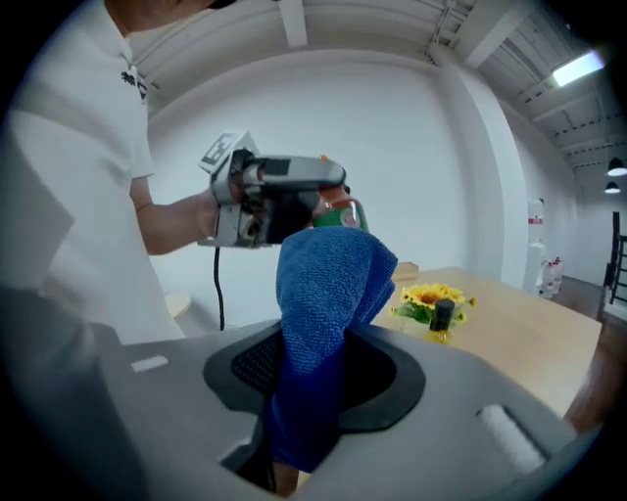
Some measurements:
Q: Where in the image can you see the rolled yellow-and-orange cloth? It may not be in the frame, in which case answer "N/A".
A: N/A
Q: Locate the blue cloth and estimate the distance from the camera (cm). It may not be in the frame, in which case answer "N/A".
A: <323, 324>, 7.5 centimetres
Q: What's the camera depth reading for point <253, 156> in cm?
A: 13.9 centimetres
